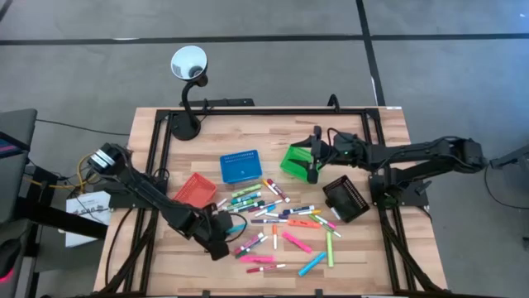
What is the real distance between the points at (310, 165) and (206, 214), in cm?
38.9
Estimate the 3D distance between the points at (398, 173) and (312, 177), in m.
0.318
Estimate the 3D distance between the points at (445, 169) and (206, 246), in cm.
71.0
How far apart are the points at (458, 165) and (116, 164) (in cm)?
89.6
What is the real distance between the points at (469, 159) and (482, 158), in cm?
3.3
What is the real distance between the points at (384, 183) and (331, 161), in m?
0.259
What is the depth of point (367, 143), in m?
0.798
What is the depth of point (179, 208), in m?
0.723
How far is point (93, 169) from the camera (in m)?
0.660
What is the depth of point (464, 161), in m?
0.686
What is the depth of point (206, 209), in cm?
90.5
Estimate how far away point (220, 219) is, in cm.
83.6
